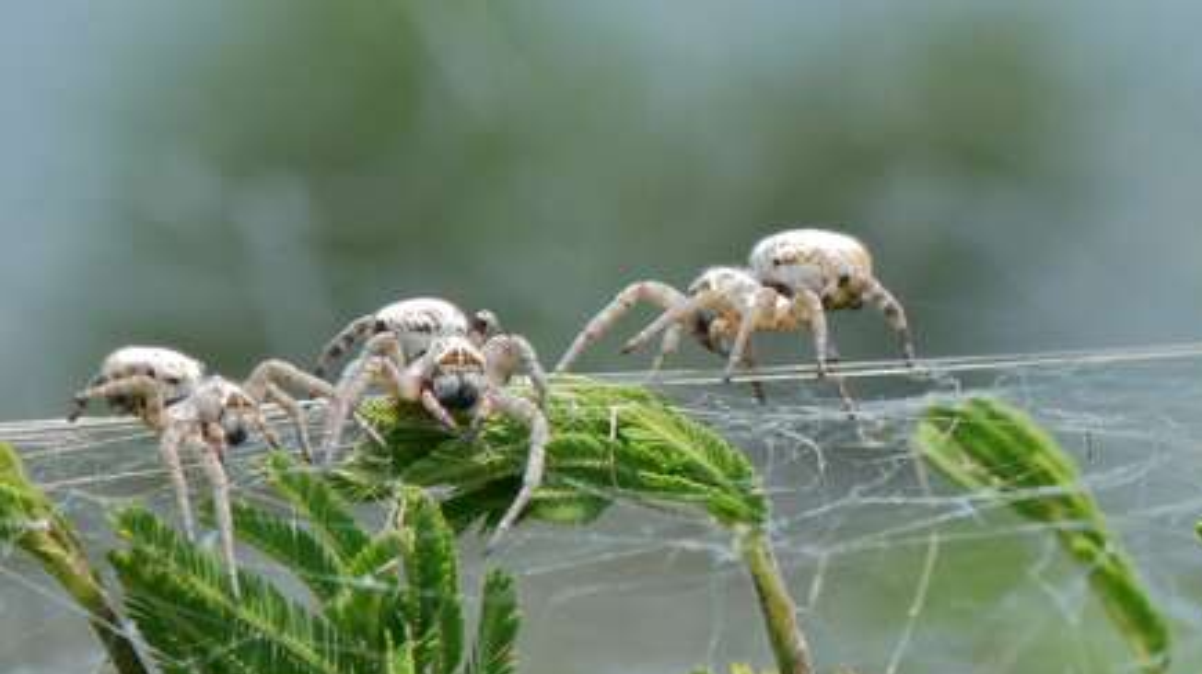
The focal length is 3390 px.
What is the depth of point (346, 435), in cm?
17.2
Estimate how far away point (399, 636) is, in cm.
15.1
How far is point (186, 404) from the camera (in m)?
0.17
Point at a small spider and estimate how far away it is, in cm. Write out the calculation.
Position in the image: (758, 302)
Endpoints: (573, 341), (877, 280)
Size in the image = √((877 − 573)² + (341 − 280)²) = 310 px
Physical size ≈ 2.0 cm
Distance from the camera = focal length × physical size / size in the image = 3390 × 2.0 / 310 = 21.9 cm
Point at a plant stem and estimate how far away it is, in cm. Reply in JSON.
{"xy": [794, 658], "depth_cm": 16.6}
